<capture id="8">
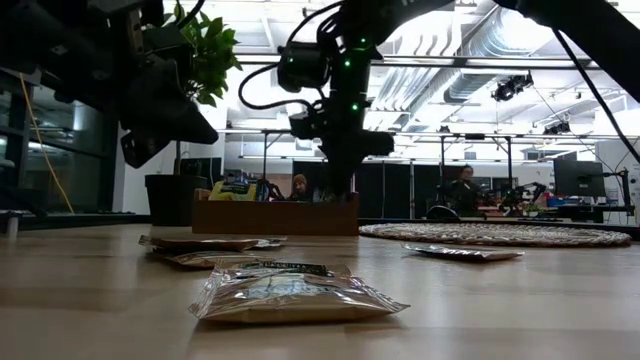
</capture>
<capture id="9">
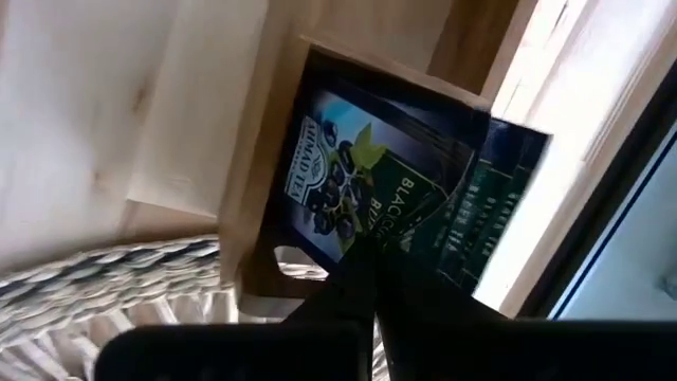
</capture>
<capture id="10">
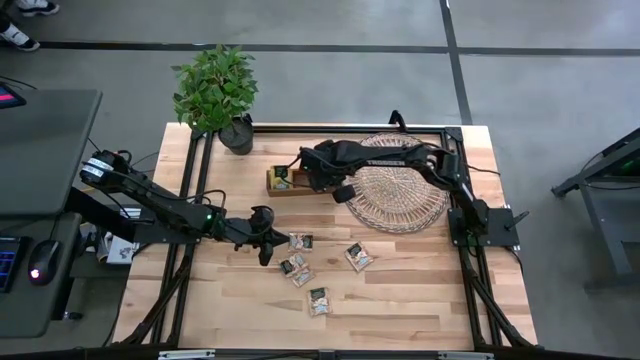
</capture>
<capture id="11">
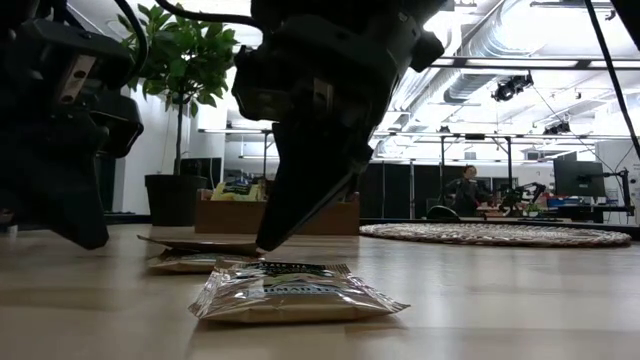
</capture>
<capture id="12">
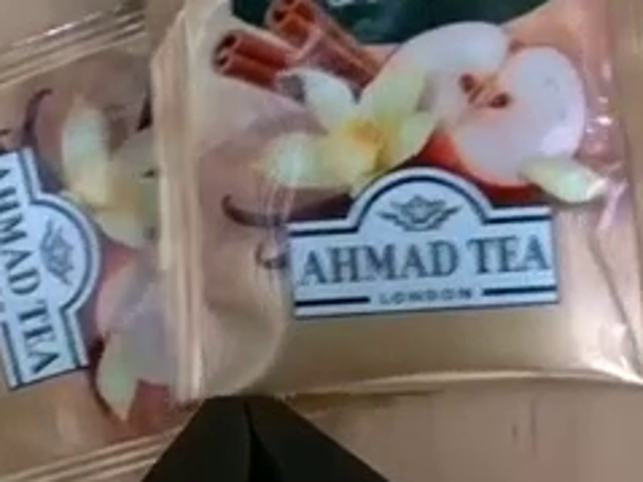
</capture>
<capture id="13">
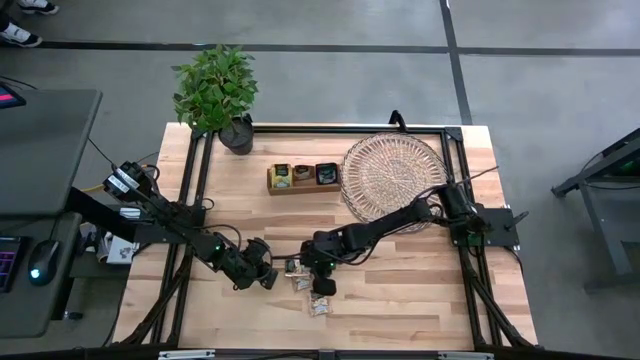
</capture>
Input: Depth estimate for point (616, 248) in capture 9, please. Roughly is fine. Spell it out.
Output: twenty-six centimetres
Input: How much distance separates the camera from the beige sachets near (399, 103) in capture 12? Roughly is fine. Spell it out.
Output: eleven centimetres
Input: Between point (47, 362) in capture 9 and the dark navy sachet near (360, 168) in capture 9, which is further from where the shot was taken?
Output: point (47, 362) in capture 9
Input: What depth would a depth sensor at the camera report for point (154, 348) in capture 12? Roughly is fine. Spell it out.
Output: twelve centimetres
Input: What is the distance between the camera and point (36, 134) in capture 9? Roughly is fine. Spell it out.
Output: twelve centimetres
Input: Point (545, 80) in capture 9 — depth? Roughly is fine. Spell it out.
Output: nineteen centimetres
